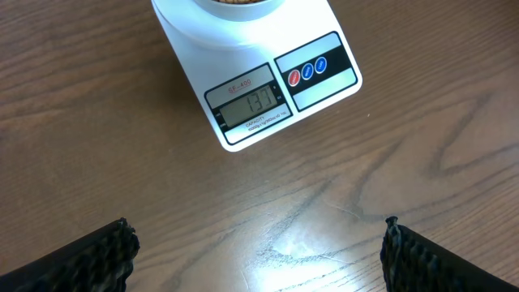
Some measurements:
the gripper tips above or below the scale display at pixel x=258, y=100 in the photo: below
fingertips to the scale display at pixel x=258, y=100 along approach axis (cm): 17.1
